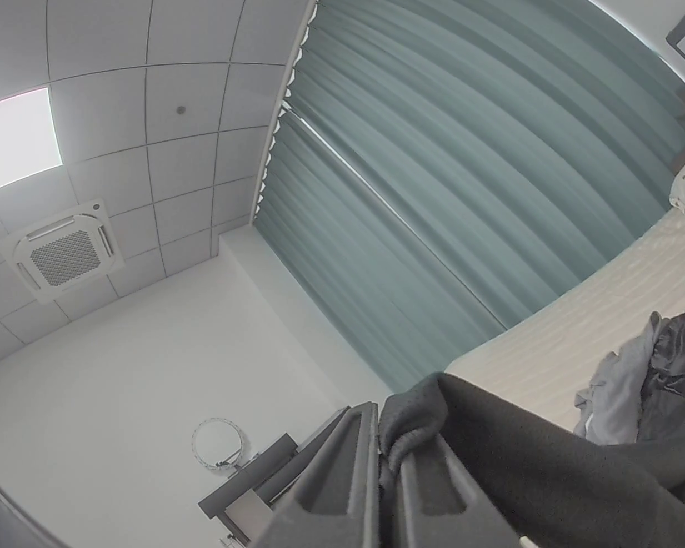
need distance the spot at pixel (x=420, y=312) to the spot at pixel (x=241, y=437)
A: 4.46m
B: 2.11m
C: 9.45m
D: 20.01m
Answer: B
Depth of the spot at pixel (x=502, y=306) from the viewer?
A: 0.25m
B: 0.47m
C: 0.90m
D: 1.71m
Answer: D
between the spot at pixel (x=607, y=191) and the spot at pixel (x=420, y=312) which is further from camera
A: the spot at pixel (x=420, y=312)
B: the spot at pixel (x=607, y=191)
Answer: A
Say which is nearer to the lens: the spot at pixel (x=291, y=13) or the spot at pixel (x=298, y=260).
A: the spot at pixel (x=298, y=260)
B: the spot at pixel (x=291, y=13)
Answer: B
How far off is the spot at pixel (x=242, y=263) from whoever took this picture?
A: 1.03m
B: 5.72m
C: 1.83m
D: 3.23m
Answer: D
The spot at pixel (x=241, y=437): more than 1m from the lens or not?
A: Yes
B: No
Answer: A
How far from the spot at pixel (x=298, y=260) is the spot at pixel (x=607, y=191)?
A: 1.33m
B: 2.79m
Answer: B
